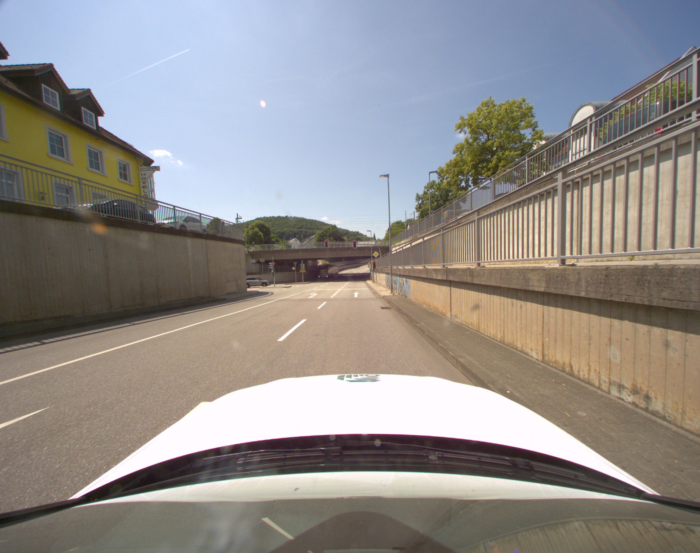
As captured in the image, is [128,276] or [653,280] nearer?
[653,280]

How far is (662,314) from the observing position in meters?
2.32

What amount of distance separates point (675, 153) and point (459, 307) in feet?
16.7

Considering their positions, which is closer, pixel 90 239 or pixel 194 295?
pixel 90 239

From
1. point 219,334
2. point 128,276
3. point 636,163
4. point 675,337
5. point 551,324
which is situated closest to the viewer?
point 675,337

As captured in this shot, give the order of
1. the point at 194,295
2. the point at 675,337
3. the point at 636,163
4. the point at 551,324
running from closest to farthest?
1. the point at 675,337
2. the point at 636,163
3. the point at 551,324
4. the point at 194,295

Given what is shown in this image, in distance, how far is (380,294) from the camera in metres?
18.7

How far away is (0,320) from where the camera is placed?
23.8 ft

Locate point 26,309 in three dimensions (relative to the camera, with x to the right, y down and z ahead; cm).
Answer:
(-982, 101, 782)

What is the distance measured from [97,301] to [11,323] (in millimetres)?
2497

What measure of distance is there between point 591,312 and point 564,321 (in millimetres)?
446

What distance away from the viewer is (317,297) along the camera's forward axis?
18.5m

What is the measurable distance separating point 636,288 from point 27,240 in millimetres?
13654

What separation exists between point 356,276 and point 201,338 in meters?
63.4

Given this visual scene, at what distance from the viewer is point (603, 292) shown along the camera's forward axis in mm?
2735

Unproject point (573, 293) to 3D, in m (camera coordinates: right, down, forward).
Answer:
(2.62, 0.23, 3.13)

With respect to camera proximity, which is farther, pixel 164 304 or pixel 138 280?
pixel 164 304

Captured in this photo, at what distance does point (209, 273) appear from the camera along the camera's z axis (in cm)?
1764

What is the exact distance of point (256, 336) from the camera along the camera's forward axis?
6.69 m

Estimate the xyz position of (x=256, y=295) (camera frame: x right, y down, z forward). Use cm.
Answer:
(-808, 167, 2144)

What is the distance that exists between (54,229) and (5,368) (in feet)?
20.6

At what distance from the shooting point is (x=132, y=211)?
38.8ft

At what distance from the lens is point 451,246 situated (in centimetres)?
758
